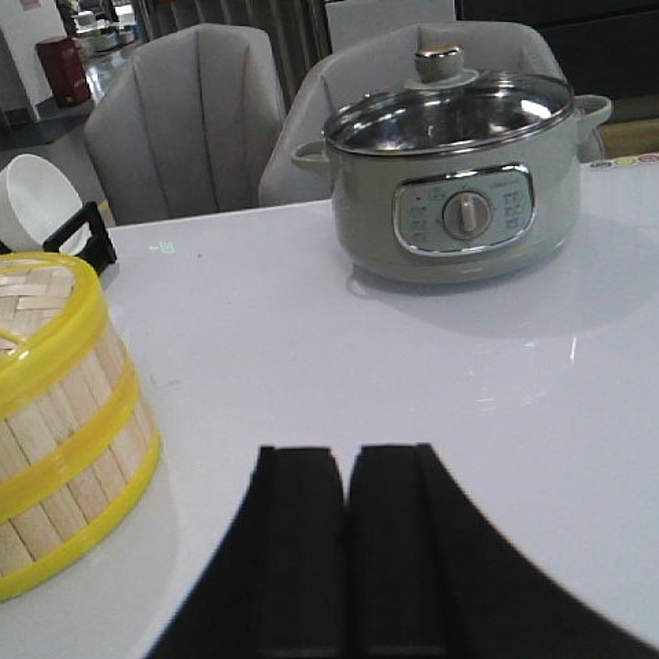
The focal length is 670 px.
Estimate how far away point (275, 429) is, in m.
0.51
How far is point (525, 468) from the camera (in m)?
0.42
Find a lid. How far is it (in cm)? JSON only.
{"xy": [460, 110], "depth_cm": 62.5}
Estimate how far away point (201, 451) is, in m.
0.50
